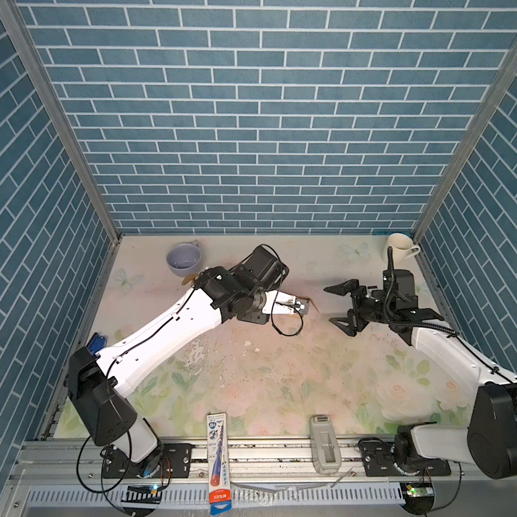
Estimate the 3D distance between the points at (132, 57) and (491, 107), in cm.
97.6
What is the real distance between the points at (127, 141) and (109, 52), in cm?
24.2
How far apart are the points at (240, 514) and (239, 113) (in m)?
1.003
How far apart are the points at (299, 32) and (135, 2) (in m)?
0.381
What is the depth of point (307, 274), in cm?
113.6
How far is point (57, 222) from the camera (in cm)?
92.2
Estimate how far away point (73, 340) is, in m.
0.999
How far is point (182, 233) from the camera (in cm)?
128.2
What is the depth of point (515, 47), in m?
0.781
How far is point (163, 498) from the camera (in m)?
0.709
